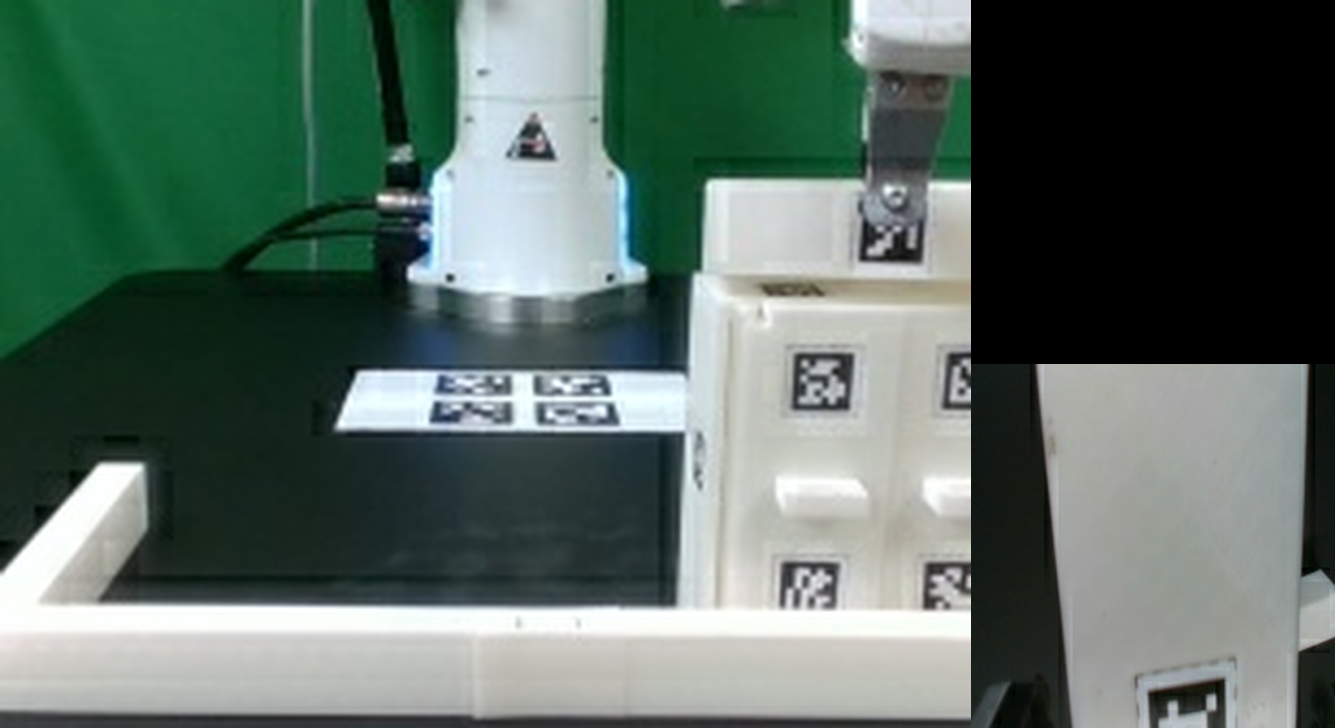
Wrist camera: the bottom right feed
In this image, the depth of the spot at (982, 657) is roughly 26.2 cm.
The spot at (982, 473) sits deeper in the scene than the tag seen at (1187, 710), by 16.5 cm.
The distance from the camera to the smaller white block seen at (1323, 603) is 21.2 cm.
